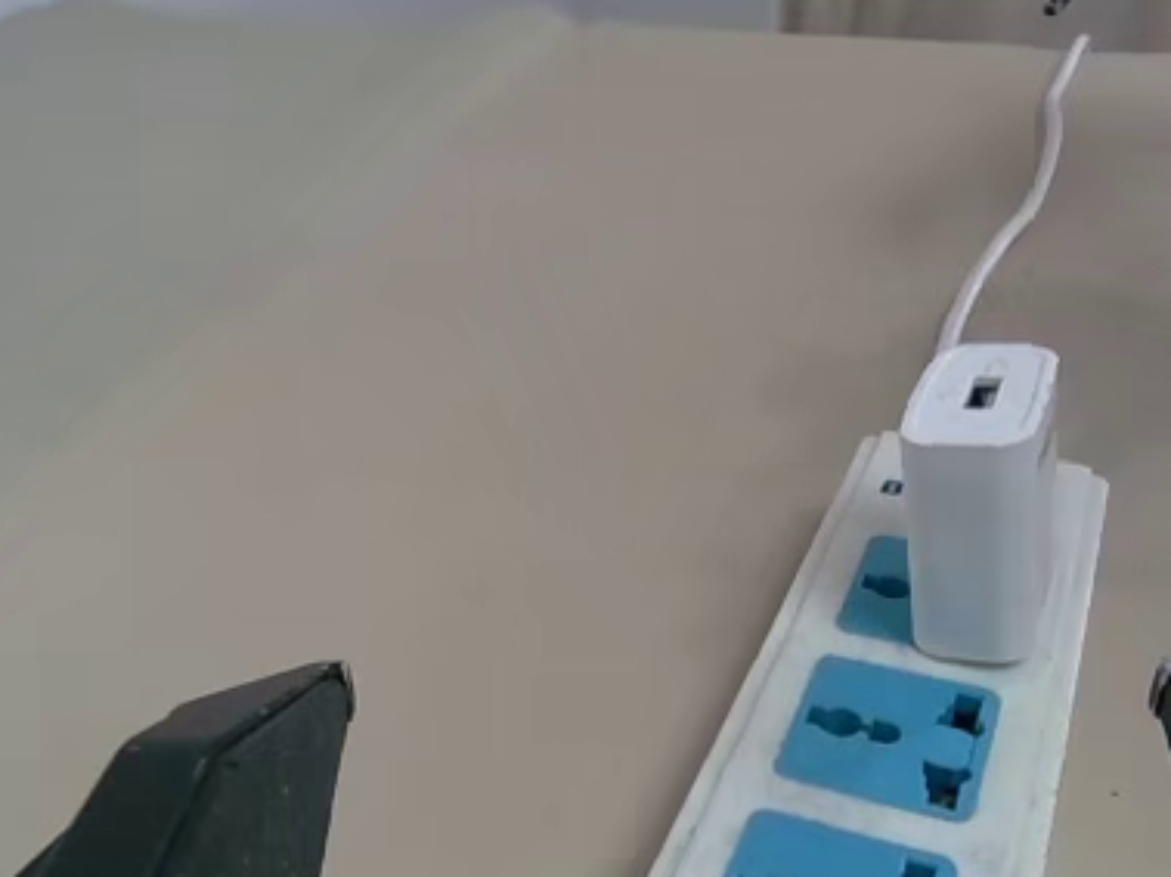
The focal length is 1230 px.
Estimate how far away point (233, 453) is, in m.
0.36
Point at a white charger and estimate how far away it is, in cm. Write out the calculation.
Position in the image: (983, 407)
Edge pixels: (973, 661), (981, 345)
Span in the image = sqrt((981 - 973)**2 + (661 - 345)**2) = 316 px
Physical span ~ 5.7 cm
Depth = focal length * physical span / span in the image = 1230 * 5.7 / 316 = 22.2 cm
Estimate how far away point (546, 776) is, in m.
0.25
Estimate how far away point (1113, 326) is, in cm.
40.5
